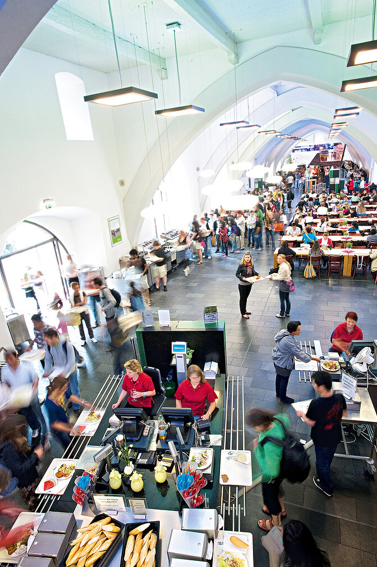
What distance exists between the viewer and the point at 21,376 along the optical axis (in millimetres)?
4613

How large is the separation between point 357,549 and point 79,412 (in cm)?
407

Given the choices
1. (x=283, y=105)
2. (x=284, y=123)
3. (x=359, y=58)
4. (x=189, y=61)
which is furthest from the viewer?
(x=284, y=123)

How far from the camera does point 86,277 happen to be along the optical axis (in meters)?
10.7

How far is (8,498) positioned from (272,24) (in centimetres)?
1020

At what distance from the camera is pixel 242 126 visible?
12557 millimetres

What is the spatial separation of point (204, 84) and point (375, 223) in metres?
8.54

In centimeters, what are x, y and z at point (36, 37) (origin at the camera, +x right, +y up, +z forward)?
(-313, 503, 755)

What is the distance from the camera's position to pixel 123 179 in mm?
11821

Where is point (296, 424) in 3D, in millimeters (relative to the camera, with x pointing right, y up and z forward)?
(1529, -1999, 5102)

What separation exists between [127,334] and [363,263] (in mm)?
7799

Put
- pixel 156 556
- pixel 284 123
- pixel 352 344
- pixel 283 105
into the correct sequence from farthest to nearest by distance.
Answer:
pixel 284 123 → pixel 283 105 → pixel 352 344 → pixel 156 556

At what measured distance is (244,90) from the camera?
10173 millimetres

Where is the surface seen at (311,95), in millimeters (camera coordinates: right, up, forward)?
(5786, 8787, 17210)

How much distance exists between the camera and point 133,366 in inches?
174

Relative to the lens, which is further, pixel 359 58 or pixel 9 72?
pixel 9 72

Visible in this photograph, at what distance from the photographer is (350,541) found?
345cm

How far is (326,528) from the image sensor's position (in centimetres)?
359

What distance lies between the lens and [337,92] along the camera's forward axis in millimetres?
9121

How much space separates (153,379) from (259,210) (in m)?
11.2

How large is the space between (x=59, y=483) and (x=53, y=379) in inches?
60.0

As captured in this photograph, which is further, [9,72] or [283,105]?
[283,105]

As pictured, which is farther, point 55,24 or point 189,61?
point 189,61
